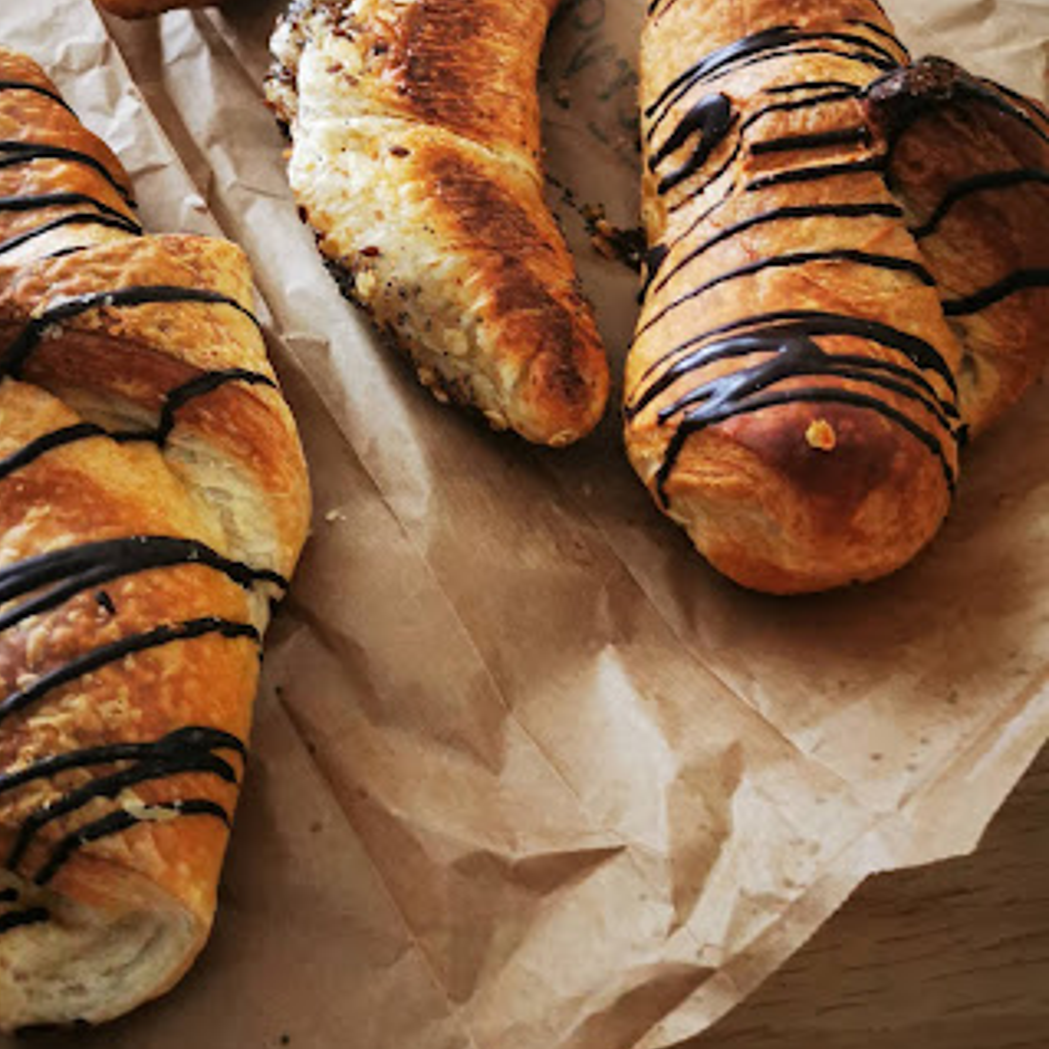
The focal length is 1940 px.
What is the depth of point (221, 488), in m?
0.319
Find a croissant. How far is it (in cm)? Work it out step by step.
Position in the image: (60, 540)
Edges: (27, 60), (100, 1021)
Size in pixels = sqrt((100 - 27)^2 + (1021 - 60)^2) = 964 px
Real size ≈ 15.0 cm
Distance = focal length * real size / size in pixels = 1940 * 15.0 / 964 = 30.2 cm
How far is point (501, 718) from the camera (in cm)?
31.6
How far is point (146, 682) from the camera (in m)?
0.290
